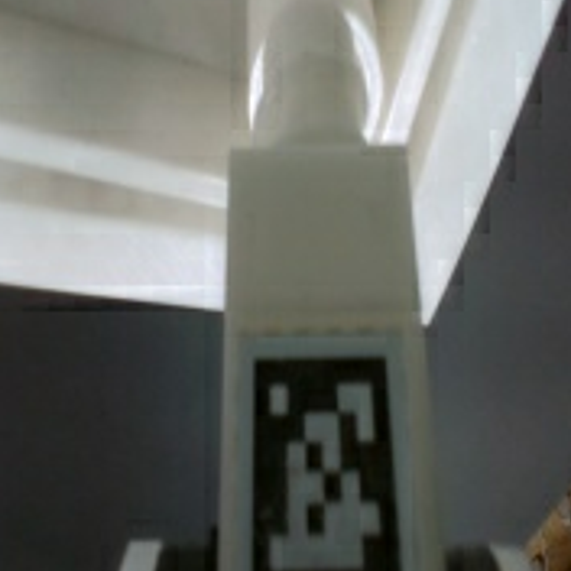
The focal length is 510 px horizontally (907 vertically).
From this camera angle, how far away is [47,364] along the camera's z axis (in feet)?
0.700

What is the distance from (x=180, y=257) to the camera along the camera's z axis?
148 millimetres

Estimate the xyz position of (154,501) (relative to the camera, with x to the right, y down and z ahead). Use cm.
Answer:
(-6.9, 6.4, 27.0)

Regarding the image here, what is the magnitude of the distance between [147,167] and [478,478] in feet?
0.706

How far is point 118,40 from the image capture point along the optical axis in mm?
147

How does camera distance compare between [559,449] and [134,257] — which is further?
[559,449]

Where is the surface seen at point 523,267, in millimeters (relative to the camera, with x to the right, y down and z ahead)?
(94, -4, 201)

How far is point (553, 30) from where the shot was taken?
0.506 feet

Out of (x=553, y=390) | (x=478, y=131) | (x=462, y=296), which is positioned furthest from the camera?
(x=553, y=390)

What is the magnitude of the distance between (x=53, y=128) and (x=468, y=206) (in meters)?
0.112

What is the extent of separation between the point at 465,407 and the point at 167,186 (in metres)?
0.165

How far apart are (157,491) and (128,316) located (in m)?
0.083

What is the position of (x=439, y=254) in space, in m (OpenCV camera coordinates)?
(0.046, -0.005, 0.153)

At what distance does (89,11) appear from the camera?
0.142 metres

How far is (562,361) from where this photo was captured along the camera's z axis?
0.232 meters

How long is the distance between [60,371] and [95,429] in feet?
0.092

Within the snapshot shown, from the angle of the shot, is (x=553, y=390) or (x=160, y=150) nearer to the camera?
(x=160, y=150)

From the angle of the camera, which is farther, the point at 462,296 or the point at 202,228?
the point at 462,296

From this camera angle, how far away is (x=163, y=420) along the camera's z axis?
0.775 ft

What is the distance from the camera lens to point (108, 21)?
0.473ft

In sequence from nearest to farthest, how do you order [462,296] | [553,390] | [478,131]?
[478,131], [462,296], [553,390]

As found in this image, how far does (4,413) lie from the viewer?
8.98 inches

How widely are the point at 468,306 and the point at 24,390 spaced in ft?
0.620
